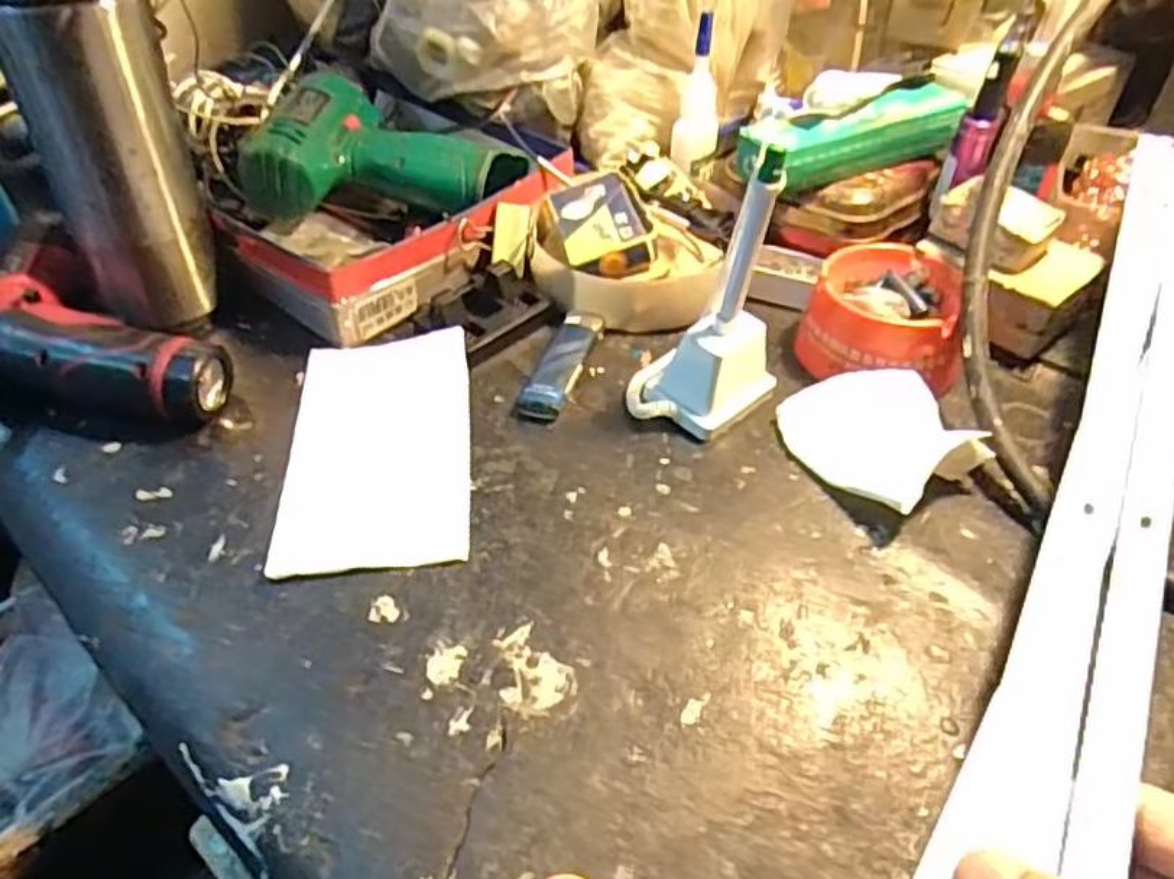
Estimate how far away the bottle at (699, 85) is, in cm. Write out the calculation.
Edge pixels: (705, 10), (690, 174)
True size ≈ 10.3 cm
Size in pixels = √((705 - 690)² + (174 - 10)²) = 165 px
Focal length ≈ 830 px
Depth = focal length · true size / size in pixels = 830 · 10.3 / 165 = 51.8 cm
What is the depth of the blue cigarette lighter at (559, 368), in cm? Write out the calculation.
Edge pixels: (591, 316), (531, 420)
True size ≈ 6.4 cm
Size in pixels = √((591 - 531)² + (420 - 316)²) = 120 px
Depth = focal length · true size / size in pixels = 830 · 6.4 / 120 = 44.3 cm
